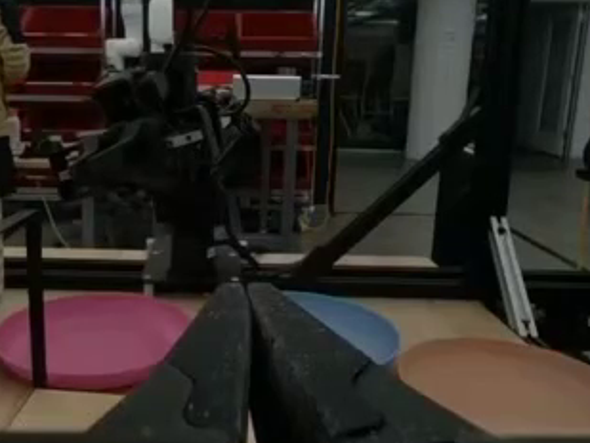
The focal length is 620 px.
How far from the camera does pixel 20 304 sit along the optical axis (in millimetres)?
700

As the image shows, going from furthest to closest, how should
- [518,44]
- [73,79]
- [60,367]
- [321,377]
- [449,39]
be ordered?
[449,39], [73,79], [518,44], [60,367], [321,377]

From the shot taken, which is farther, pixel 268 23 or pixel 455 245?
pixel 268 23

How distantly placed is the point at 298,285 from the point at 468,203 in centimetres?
23.8

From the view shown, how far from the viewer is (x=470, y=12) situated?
483.0 centimetres

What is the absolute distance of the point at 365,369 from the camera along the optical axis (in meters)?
0.075

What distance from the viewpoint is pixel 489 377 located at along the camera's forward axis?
0.617 metres

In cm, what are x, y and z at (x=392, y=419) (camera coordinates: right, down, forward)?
(0.9, 1.9, 6.3)

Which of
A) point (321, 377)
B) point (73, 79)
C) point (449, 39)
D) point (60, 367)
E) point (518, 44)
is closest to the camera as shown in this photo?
point (321, 377)

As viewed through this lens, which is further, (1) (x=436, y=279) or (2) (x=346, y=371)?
(1) (x=436, y=279)

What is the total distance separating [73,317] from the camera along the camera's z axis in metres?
0.658

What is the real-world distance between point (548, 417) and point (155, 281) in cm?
44.7

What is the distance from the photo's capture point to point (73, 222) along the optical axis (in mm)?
3241

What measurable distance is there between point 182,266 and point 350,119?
4286 mm

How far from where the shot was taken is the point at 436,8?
4825 millimetres

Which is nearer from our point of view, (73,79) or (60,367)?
(60,367)

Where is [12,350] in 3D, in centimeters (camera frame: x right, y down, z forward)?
(-26.2, 12.0, 54.3)

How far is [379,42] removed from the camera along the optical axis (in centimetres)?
486.7

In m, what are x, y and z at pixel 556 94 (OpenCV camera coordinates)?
(1.964, -0.973, 5.041)

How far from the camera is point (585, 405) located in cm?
57.4

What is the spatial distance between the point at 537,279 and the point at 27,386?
2.109 feet

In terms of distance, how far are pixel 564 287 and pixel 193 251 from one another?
18.55 inches
